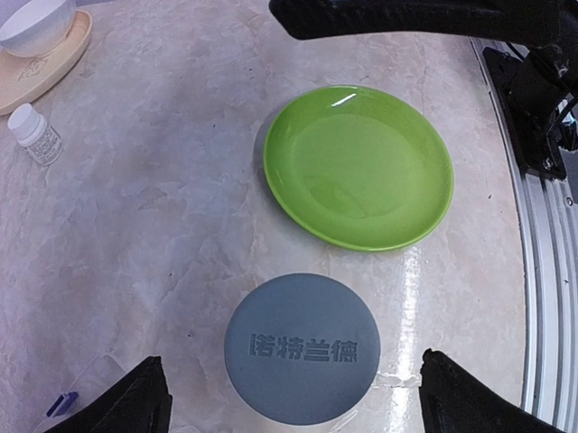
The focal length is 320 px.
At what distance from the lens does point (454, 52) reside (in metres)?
0.330

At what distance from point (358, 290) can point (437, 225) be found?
7.5cm

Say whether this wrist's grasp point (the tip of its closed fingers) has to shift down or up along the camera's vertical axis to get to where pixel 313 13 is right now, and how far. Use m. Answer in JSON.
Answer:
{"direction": "up", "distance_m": 0.104}

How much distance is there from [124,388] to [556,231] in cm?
34.6

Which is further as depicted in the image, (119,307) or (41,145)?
(41,145)

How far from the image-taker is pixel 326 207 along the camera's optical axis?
22.9 centimetres

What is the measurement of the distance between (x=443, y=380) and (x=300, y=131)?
0.213 metres

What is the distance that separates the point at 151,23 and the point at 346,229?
355 mm

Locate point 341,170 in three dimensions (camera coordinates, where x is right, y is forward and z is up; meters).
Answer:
(0.040, 0.242, 0.035)

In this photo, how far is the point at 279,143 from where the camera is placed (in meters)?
0.241

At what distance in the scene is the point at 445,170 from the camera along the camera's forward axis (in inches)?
9.24

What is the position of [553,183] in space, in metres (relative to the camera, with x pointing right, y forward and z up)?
(0.276, 0.254, 0.035)

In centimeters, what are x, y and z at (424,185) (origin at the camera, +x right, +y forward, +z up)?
(10.7, 23.8, 2.5)

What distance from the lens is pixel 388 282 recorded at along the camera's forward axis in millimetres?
214

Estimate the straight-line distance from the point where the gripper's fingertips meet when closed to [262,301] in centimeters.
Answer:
2.6

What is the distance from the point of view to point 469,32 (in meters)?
0.069

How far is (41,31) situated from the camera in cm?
25.5

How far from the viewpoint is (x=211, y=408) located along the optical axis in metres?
0.175

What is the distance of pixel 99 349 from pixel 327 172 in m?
0.214

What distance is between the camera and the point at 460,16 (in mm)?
65

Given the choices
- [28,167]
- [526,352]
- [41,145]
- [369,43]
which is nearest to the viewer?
[526,352]

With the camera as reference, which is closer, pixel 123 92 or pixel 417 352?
pixel 417 352

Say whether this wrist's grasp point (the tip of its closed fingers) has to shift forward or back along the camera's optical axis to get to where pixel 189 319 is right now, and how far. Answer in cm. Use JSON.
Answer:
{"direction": "forward", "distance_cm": 10.4}

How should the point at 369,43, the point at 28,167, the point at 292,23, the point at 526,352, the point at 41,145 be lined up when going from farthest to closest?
the point at 369,43 → the point at 28,167 → the point at 41,145 → the point at 526,352 → the point at 292,23

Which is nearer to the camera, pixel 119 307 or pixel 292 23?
pixel 292 23

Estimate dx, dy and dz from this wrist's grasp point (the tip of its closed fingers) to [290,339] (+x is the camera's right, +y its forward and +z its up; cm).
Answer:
(-0.1, 0.3, 1.1)

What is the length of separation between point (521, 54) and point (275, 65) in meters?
0.370
